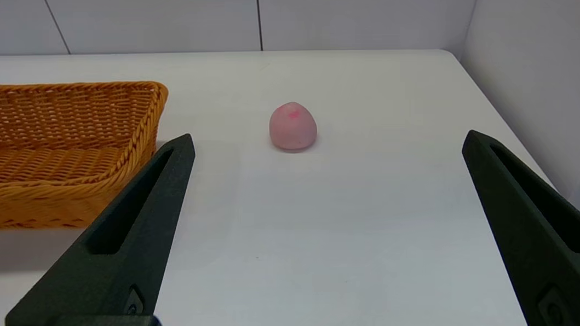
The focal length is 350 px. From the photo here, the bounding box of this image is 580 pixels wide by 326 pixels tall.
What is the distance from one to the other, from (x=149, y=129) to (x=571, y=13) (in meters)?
0.49

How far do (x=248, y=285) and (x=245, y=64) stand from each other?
1.482 ft

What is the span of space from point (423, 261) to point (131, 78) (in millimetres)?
552

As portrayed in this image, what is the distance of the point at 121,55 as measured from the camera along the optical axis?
700 mm

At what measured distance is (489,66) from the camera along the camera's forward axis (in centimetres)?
57.6

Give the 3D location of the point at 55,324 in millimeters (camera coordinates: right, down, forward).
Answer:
(-40, 28, 62)

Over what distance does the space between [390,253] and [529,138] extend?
0.31 metres

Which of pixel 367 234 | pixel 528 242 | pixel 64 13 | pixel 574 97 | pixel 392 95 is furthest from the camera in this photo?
pixel 64 13

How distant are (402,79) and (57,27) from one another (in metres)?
0.65

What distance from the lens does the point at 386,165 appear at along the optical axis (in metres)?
0.41

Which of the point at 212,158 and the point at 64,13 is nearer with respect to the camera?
the point at 212,158

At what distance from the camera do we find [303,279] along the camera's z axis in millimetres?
297

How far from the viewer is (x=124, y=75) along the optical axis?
24.60 inches

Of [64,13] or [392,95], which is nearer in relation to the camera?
[392,95]

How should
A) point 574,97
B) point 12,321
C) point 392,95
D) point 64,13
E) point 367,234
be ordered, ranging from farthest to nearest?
point 64,13 → point 392,95 → point 574,97 → point 367,234 → point 12,321

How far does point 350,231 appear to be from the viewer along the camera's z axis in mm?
334

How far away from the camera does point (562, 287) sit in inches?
2.93

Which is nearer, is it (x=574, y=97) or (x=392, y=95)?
(x=574, y=97)

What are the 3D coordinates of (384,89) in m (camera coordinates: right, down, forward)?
(0.148, -0.114, 0.548)

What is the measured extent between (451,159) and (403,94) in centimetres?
15.8

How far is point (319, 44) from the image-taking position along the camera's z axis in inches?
26.61

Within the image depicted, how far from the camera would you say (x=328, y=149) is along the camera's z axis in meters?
0.43

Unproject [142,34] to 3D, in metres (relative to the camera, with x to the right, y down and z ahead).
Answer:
(-0.284, -0.248, 0.677)
